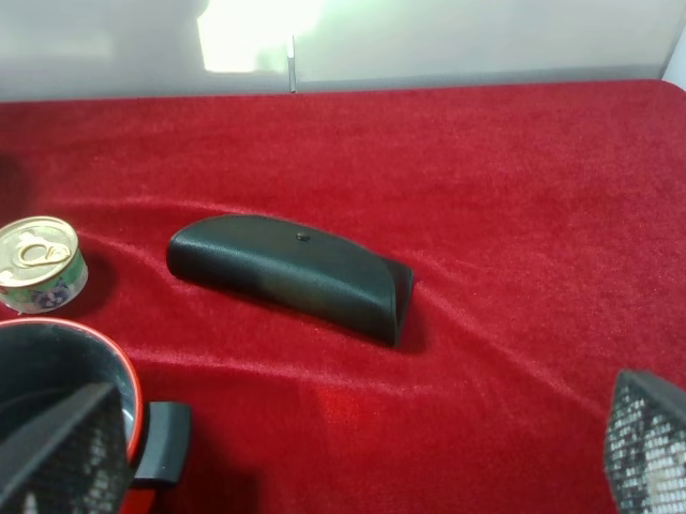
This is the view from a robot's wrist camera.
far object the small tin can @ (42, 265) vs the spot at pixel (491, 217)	spot at pixel (491, 217)
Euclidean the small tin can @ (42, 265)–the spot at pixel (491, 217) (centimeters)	34.5
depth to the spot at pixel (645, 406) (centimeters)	9.8
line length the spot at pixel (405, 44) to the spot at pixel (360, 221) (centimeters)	23.1
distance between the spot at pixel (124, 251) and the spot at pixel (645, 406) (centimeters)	46.4
